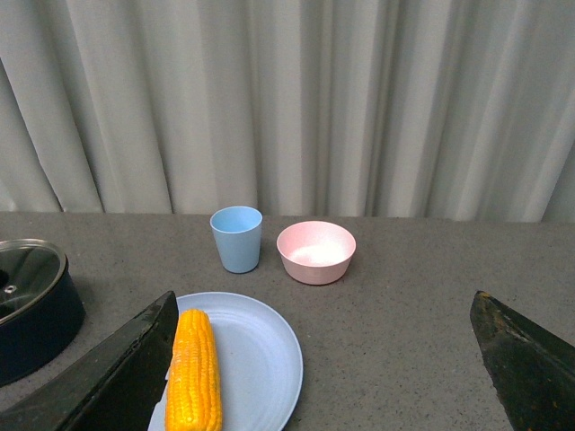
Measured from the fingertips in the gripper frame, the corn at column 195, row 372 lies 9.8 centimetres left, 23.0 centimetres down and 14.8 centimetres forward.
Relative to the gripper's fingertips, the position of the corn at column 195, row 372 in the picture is lower.
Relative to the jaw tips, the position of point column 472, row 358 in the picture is lower.
